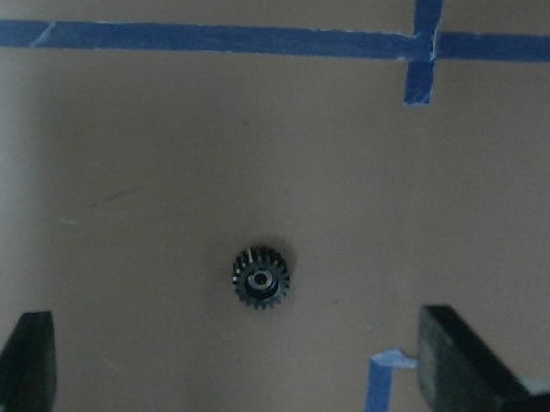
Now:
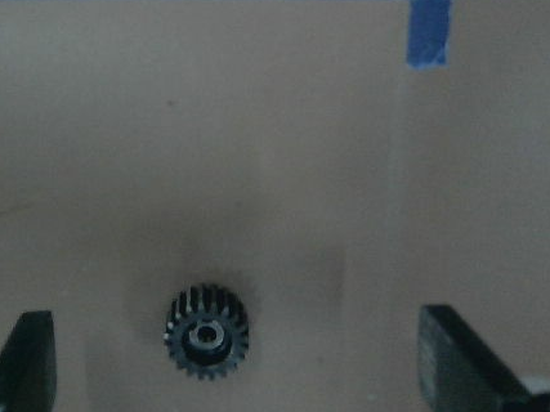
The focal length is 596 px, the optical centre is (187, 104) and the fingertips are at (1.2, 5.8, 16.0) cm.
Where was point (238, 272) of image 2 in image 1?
[283, 237]
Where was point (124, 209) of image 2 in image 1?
[207, 191]
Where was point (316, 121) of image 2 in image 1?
[342, 139]
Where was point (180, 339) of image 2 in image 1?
[244, 281]
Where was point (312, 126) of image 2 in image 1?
[339, 142]
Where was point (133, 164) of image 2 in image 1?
[215, 161]
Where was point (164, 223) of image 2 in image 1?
[234, 202]
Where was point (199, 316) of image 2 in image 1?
[256, 266]
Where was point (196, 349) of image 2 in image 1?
[253, 288]
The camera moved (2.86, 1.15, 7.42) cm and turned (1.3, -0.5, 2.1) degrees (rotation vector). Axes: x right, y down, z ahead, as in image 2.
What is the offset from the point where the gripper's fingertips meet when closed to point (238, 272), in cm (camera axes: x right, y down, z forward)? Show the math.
In image 1: (283, 237)
Lens distortion: small
Without the rotation = (283, 237) rotated by (-1.3, 0.5, -2.1) degrees = (294, 248)
Disparity in x = 294 − 238 = 56 px
Pixels from centre = 294 − 187 = 107 px
Depth = (focal length × move right − pixels from centre × move ahead) ÷ disparity = (596 × 2.86 − 107 × 7.42) ÷ 56 = (1704.56 − 793.94) ÷ 56 = 910.62 ÷ 56 = 16.3 cm
Right of the camera = (x − centre x) × depth ÷ focal length = (238 − 187) × 16.3 ÷ 596 = 1.4 cm
Down from the camera = (y − centre y) × depth ÷ focal length = (272 − 104) × 16.3 ÷ 596 = 4.6 cm
Offset = (right, down, depth) − fingertips = (1.4, 4.6, 16.3) − (1.2, 5.8, 16.0) = (0.2, -1.2, 0.3) cm
If I closed now, would that point be between the fingertips? maybe
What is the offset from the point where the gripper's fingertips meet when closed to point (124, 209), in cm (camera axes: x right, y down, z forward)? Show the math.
In image 1: (207, 191)
Lens distortion: small
Without the rotation = (207, 191) rotated by (-1.3, 0.5, -2.1) degrees = (216, 204)
Disparity in x = 216 − 124 = 92 px
Pixels from centre = 216 − 187 = 29 px
Depth = (focal length × move right − pixels from centre × move ahead) ÷ disparity = (596 × 2.86 − 29 × 7.42) ÷ 92 = (1704.56 − 215.18) ÷ 92 = 1489.38 ÷ 92 = 16.2 cm
Right of the camera = (x − centre x) × depth ÷ focal length = (124 − 187) × 16.2 ÷ 596 = -1.7 cm
Down from the camera = (y − centre y) × depth ÷ focal length = (209 − 104) × 16.2 ÷ 596 = 2.9 cm
Offset = (right, down, depth) − fingertips = (-1.7, 2.9, 16.2) − (1.2, 5.8, 16.0) = (-2.9, -2.9, 0.2) cm
If I closed now, would that point be between the fingertips? no
